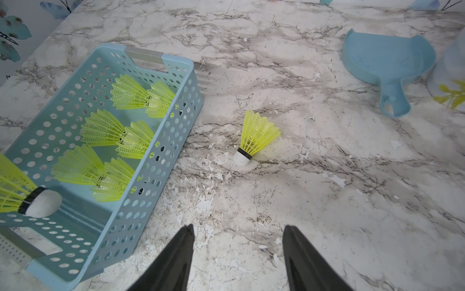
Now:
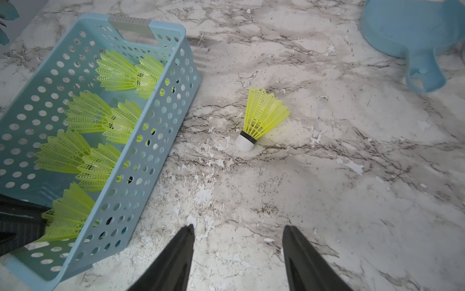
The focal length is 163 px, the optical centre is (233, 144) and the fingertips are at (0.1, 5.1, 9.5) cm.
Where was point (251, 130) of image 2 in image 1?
[247, 147]
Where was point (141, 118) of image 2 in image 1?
[155, 138]
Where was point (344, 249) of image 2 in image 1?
[329, 255]
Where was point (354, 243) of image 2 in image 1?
[338, 249]
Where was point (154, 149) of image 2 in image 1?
[162, 164]
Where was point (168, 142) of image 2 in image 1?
[174, 158]
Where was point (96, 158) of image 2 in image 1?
[109, 171]
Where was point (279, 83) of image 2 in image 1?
[272, 104]
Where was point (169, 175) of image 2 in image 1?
[173, 187]
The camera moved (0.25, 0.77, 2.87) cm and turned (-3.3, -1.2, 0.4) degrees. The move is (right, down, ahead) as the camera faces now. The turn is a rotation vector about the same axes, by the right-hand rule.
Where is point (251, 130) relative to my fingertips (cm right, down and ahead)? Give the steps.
Match in image 1: (247, 147)
Lens distortion: small
Corrected for the turn = (247, 147) rotated by (3.3, 1.2, -0.4) degrees = (250, 137)
Shift in y = 137 − 130 = 7 px, too small to triangulate
Depth by eye ≈ 21.9 cm
Right of the camera ≈ 2.4 cm
Down from the camera ≈ -1.7 cm
Offset = (right, down, depth) − fingertips = (2.4, -1.7, 21.9) − (0.1, 5.1, 9.5) = (2.3, -6.8, 12.4) cm
Would closing now pinch that exact spot? no
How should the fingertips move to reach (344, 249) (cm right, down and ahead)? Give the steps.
Match in image 1: (329, 255)
Lens distortion: small
Corrected for the turn = (329, 255) rotated by (3.3, 1.2, -0.4) degrees = (331, 242)
Shift in x = 331 − 344 = -13 px
Pixels from centre = 331 − 233 = 98 px
Depth = (focal length × move right − pixels from centre × move ahead) / shift = (163 × 0.25 − 98 × 2.87) / (-13) = (40.75 − 281.26) / (-13) = -240.51 / (-13) = 18.5 cm
Right of the camera ≈ 12.6 cm
Down from the camera ≈ 11.2 cm
Offset = (right, down, depth) − fingertips = (12.6, 11.2, 18.5) − (0.1, 5.1, 9.5) = (12.5, 6.1, 9.0) cm
Would closing now pinch that exact spot? no
